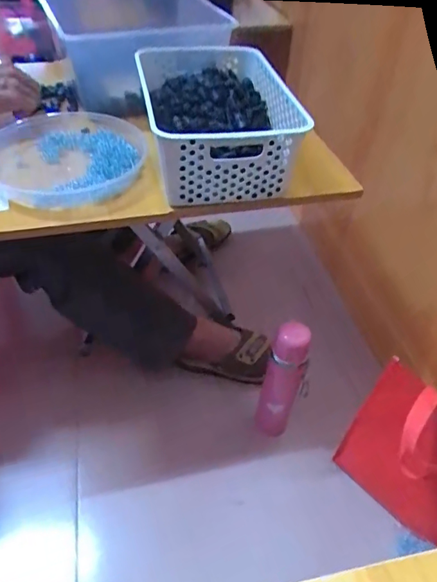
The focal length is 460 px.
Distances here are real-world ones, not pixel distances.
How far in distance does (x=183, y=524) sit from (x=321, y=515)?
0.855 ft

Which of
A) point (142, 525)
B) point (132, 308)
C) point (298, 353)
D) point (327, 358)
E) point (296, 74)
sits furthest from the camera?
point (327, 358)

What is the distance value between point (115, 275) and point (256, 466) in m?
0.463

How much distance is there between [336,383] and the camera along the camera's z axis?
1604 mm

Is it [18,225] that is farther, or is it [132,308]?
[132,308]

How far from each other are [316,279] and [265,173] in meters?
0.945

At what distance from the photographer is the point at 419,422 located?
0.622m

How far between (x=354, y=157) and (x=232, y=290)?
57.2 cm

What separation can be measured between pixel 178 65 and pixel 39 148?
0.254 metres

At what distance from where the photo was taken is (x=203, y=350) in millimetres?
1002

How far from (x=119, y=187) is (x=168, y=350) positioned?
18.31 inches

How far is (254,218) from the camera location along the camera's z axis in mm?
1420

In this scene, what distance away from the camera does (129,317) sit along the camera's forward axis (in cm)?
96.0

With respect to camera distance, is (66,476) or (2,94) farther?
(66,476)

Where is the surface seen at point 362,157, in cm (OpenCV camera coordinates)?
(32.8, -30.3, 104.4)

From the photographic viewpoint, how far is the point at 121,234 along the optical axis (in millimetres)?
824

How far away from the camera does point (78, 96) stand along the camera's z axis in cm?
76.3

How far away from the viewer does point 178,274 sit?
0.985 m

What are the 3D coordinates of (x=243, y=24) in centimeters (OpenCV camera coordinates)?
(6.7, -71.8, 123.8)

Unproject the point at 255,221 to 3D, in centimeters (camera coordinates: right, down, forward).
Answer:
(11.5, -21.7, 142.9)

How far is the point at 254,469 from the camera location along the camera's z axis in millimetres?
878

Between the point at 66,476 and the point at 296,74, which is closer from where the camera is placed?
the point at 66,476

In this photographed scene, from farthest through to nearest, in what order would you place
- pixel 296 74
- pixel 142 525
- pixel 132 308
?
pixel 296 74
pixel 132 308
pixel 142 525
